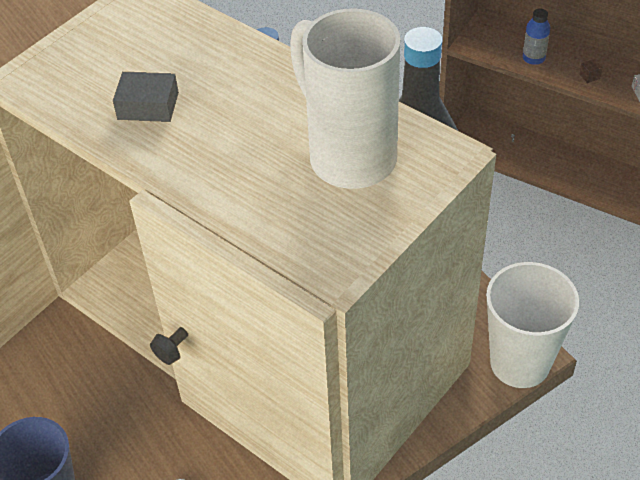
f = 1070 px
3D distance between the mug @ (349, 97) and the cup @ (528, 310):
37.1cm.
3D distance between the point at (386, 394) and the block @ (146, 96):
30.1cm.
3D distance between the point at (231, 59) and the point at (507, 319):
35.6cm.
3D distance between the point at (422, 341) and the point at (486, 26):
156.0cm.
3D distance between the point at (338, 240) and the point at (185, 263):
12.0cm.
camera depth of the mug @ (349, 97):
70.8cm.
distance from camera to the point at (338, 240):
74.5cm.
lens-to-point at (422, 341) distance:
86.3cm.
